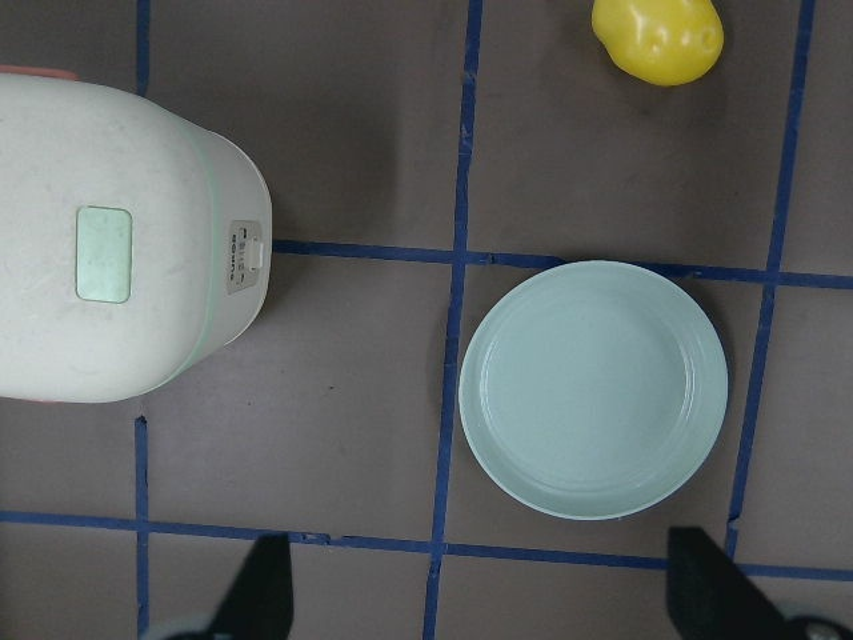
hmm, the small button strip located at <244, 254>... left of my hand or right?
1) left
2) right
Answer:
1)
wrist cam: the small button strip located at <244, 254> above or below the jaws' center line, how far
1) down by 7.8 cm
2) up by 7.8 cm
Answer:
2)
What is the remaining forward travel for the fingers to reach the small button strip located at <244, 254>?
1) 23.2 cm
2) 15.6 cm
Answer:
1)
